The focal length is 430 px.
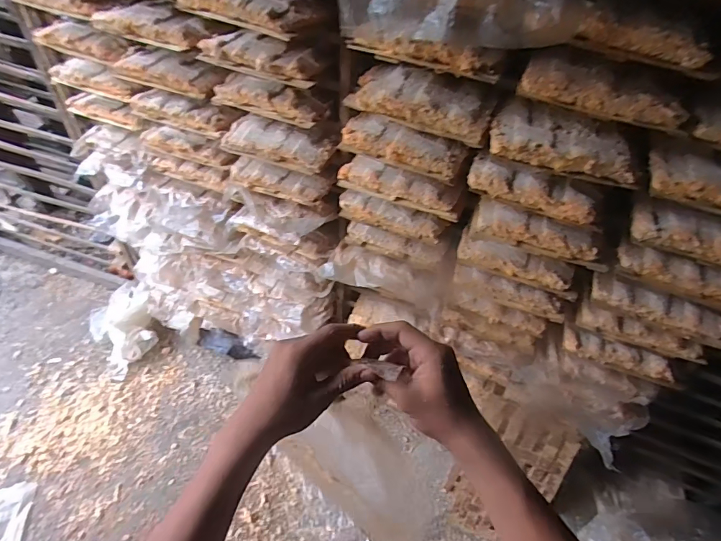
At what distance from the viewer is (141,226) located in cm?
130.6

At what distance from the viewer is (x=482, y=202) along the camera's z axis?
2.647 ft

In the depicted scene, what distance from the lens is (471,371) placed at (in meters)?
1.130

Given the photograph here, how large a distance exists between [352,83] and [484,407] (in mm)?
890

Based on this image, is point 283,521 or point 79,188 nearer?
point 283,521

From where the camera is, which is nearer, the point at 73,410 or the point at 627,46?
the point at 627,46

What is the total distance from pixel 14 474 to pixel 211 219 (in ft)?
3.316

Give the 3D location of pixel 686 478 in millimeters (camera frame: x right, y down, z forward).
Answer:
(880, 562, 1153)

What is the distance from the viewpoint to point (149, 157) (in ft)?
3.539

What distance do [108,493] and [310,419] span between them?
1256mm

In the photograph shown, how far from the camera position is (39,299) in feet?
5.922

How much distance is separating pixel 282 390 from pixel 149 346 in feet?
4.813

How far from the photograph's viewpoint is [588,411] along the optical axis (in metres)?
0.963

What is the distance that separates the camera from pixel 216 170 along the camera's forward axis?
1022mm

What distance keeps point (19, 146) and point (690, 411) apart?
254.3 centimetres

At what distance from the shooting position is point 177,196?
1105 millimetres

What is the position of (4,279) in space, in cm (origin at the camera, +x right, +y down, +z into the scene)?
(-153.3, 3.9, 184.3)

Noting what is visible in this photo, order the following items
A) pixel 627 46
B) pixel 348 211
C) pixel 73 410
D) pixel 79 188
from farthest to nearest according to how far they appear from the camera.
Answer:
pixel 79 188 → pixel 73 410 → pixel 348 211 → pixel 627 46

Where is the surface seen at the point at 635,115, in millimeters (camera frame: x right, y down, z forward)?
(377, -213, 587)

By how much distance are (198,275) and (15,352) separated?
0.859 meters

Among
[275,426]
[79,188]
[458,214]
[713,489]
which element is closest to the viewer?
[275,426]

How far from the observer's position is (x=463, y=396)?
392mm

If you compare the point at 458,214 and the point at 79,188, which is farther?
the point at 79,188
